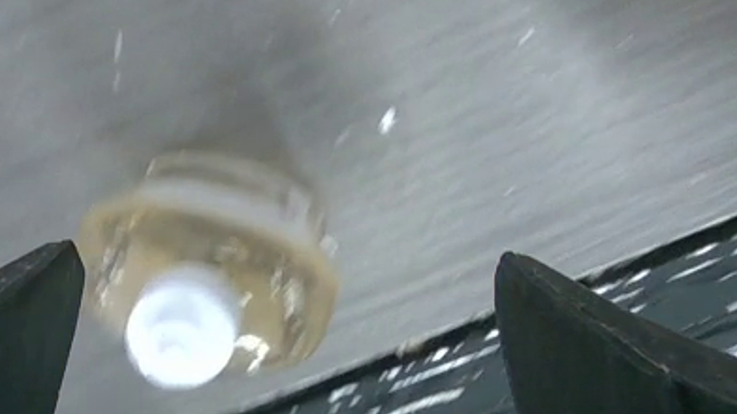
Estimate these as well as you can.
**Question:** how far left-right is the amber bottle relative to the hand
Tell me briefly.
**Answer:** Roughly 23mm to the left.

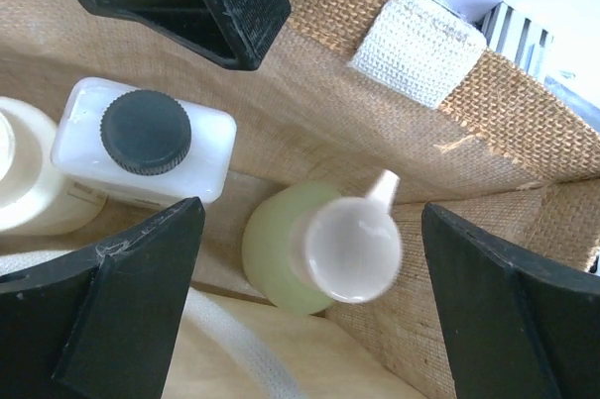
**Question:** how far left-right is the translucent green-yellow bottle at (273, 257) relative to the hand
Tell me briefly.
**Answer:** Roughly 25mm to the left.

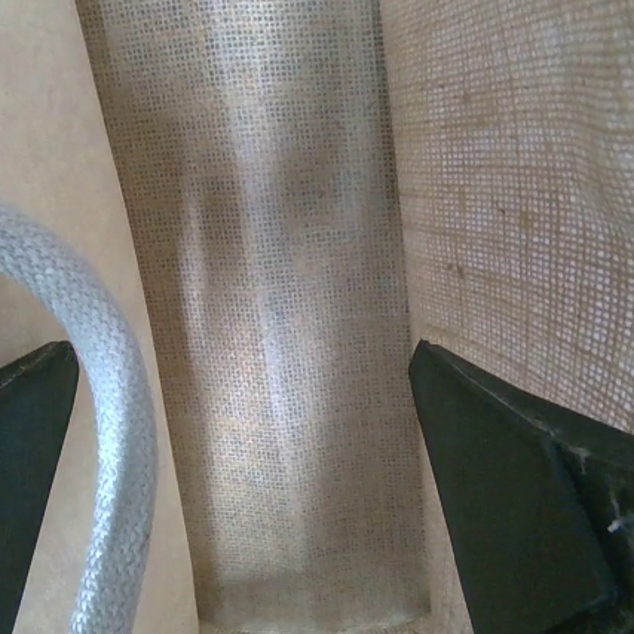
**Question:** how far left-right is the pale handle at (6, 242) relative to the hand
Tell me briefly.
**Answer:** Roughly 48mm to the left.

